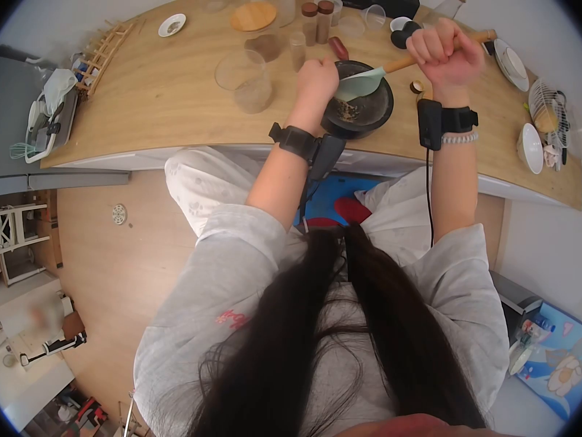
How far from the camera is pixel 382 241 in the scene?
1.542ft

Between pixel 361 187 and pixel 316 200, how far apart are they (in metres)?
0.242

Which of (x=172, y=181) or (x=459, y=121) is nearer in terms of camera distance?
(x=459, y=121)

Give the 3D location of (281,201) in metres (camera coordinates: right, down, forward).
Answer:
(-0.013, -0.024, 0.313)

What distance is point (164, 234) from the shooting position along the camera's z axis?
150.7 cm

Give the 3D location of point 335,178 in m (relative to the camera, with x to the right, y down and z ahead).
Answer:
(0.206, -0.184, 1.010)

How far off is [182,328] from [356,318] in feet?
0.639

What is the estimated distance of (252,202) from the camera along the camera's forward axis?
12.30 inches

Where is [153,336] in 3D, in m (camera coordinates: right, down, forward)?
(-0.133, 0.114, 0.166)

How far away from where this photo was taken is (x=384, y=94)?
0.323 m

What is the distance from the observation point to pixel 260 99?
0.392m

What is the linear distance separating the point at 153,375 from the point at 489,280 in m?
0.381

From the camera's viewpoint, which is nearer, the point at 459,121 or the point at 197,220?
the point at 459,121

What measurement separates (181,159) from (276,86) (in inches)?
9.93

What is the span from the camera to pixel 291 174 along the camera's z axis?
1.000 ft

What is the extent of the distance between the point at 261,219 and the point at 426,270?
0.259 metres

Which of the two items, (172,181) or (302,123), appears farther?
(172,181)

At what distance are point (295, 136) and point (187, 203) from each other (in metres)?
0.269

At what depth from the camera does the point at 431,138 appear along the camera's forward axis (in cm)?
24.2

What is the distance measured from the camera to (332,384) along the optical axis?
0.502 feet

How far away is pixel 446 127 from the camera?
0.756ft
